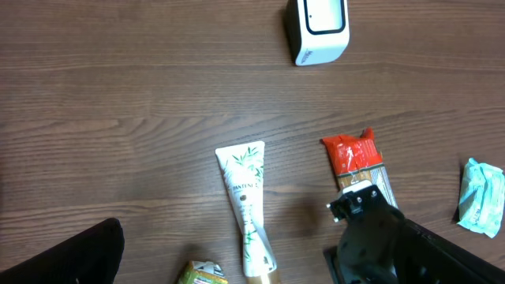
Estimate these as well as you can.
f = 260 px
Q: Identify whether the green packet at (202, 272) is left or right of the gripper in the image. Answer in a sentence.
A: With the gripper as reference, the green packet at (202, 272) sits to the left.
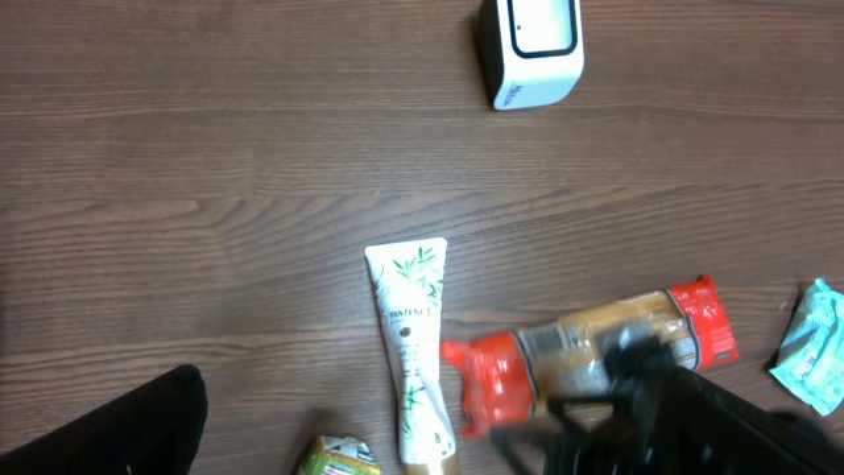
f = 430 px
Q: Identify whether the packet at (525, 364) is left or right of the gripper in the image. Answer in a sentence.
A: With the gripper as reference, the packet at (525, 364) sits to the right.
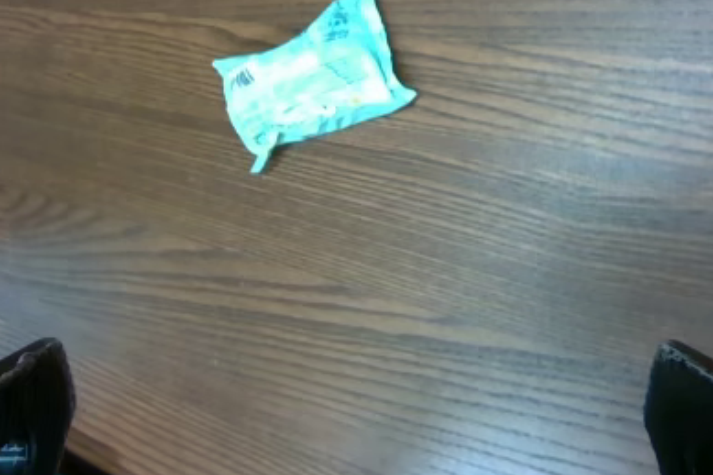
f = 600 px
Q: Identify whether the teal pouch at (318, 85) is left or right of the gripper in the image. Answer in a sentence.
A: With the gripper as reference, the teal pouch at (318, 85) sits to the left.
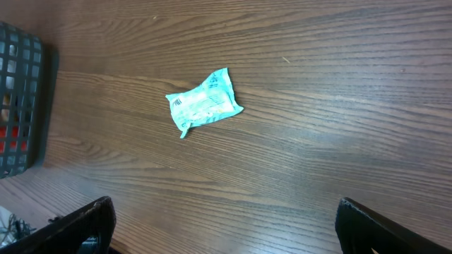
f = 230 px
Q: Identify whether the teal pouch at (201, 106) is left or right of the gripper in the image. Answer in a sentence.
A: With the gripper as reference, the teal pouch at (201, 106) sits to the left.
